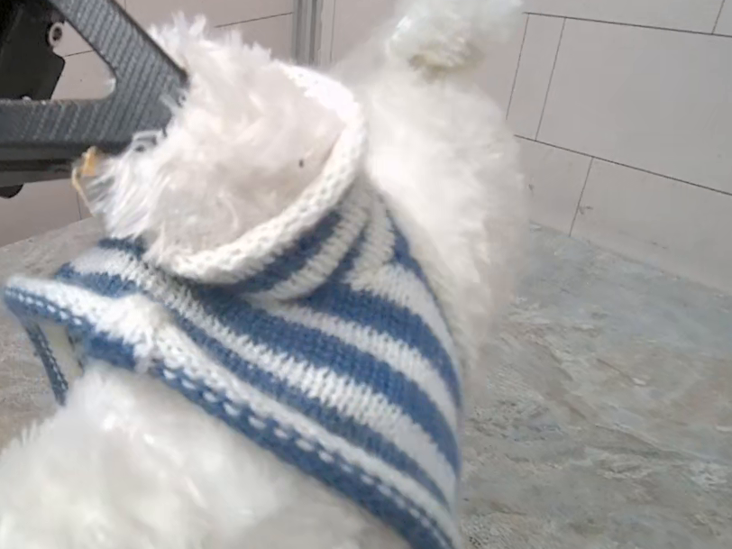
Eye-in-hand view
* **depth at the point at <498, 214> (m):** 0.157
* **camera proximity the blue-and-white striped shirt at <325, 343> vs the point at <590, 137>:** blue-and-white striped shirt at <325, 343>
* **the point at <24, 466> range from camera (m):** 0.096
* **depth of the point at <353, 466> (m):** 0.102
* **closer one (the point at <544, 432>, the point at <140, 347>):** point at <140, 347>
